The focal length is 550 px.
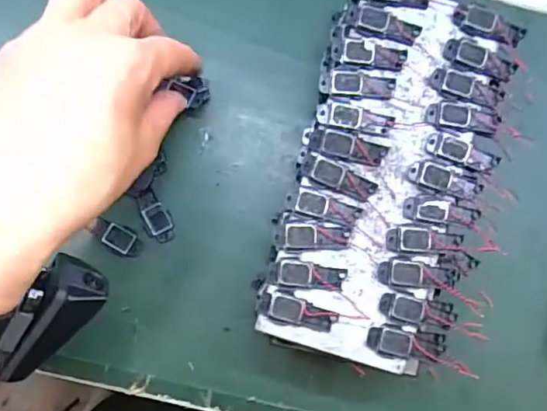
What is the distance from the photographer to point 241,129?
353 mm

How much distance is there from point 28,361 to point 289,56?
237 mm

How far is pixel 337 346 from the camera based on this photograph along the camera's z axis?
0.904 feet

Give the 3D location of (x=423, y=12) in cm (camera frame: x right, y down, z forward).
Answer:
(8.2, -10.5, 30.1)

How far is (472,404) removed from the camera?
1.086 ft

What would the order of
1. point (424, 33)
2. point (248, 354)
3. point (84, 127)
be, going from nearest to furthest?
1. point (84, 127)
2. point (424, 33)
3. point (248, 354)

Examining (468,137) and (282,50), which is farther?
(282,50)

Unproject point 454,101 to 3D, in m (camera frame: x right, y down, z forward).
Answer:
(0.097, -0.056, 0.293)

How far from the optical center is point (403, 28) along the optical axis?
0.978 feet

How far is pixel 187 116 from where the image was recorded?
349mm

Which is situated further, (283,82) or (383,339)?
(283,82)

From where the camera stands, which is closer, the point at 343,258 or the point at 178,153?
the point at 343,258

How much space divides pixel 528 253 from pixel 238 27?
23.9 centimetres

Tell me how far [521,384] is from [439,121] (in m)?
0.178

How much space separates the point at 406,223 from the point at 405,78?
7.8 cm

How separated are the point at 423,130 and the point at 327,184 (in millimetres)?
60

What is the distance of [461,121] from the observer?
28.9cm

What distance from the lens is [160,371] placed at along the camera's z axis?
1.078ft

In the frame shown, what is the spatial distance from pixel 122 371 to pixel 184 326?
45mm

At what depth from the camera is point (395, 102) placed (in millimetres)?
295

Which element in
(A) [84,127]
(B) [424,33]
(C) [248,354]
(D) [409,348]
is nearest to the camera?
(A) [84,127]

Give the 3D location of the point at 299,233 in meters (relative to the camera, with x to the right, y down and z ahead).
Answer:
(0.013, 0.014, 0.279)

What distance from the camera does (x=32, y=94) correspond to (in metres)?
0.247
